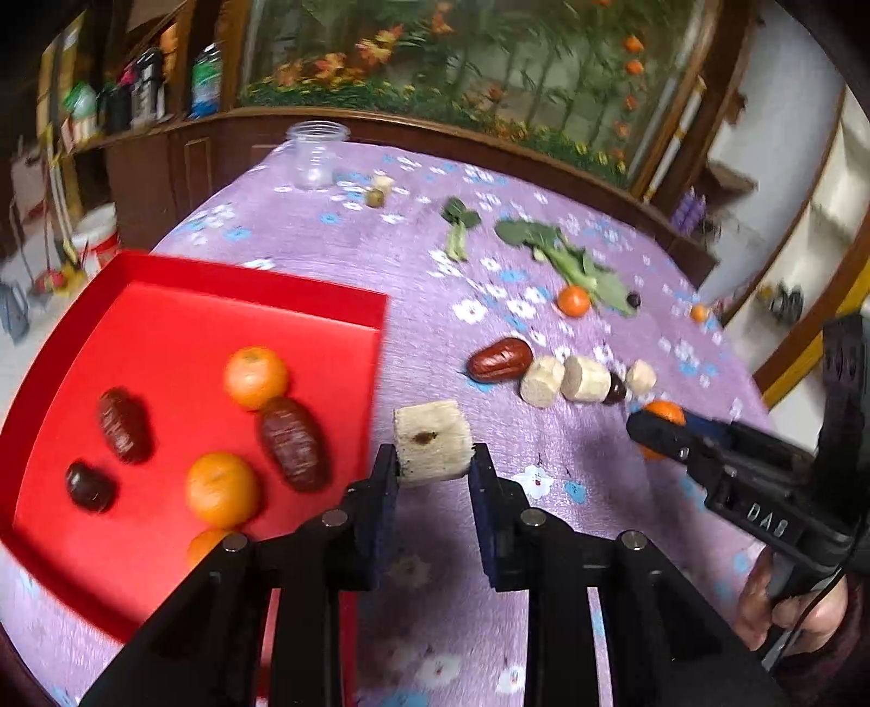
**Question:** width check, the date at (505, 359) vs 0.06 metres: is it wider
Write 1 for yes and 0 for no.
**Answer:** 0

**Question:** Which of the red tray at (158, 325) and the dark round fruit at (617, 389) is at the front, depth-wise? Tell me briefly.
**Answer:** The red tray is nearer the lens.

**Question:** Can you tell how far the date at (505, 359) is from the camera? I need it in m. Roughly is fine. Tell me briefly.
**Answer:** It's about 0.22 metres away.

